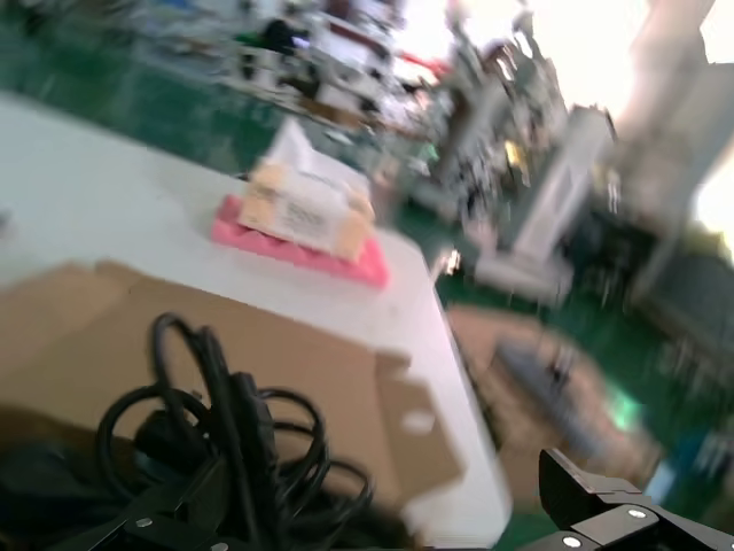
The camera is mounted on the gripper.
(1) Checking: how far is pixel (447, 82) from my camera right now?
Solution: Approximately 292.6 cm.
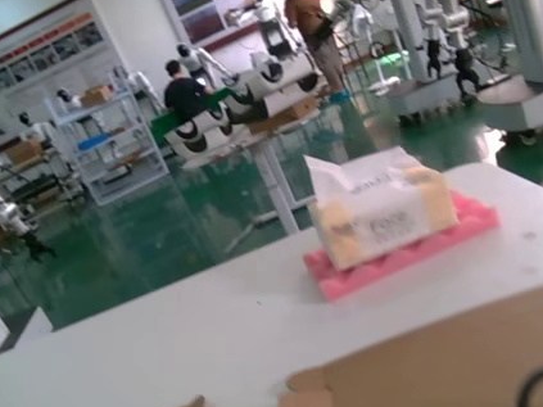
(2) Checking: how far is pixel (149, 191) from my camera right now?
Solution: Approximately 561.8 cm.
